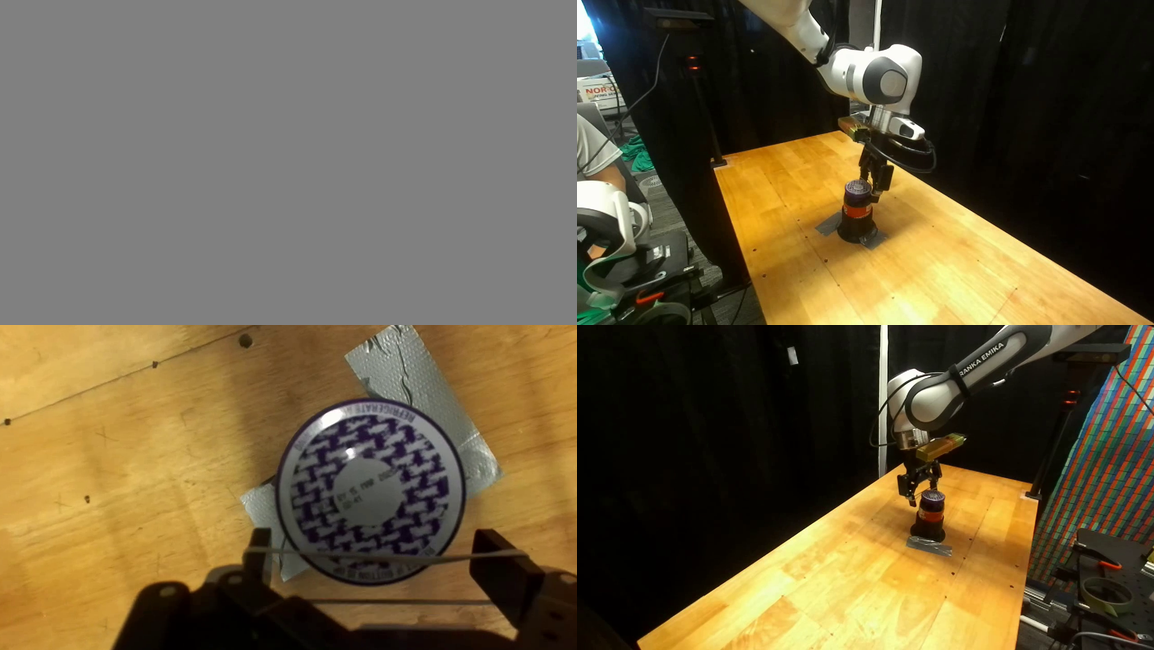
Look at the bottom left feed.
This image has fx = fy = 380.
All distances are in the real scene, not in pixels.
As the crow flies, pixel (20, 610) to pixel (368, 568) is 30.4 centimeters.
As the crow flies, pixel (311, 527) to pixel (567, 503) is 20.5 centimeters.
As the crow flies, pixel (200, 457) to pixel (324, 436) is 16.6 centimeters.
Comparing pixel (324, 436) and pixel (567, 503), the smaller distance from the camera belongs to pixel (324, 436).
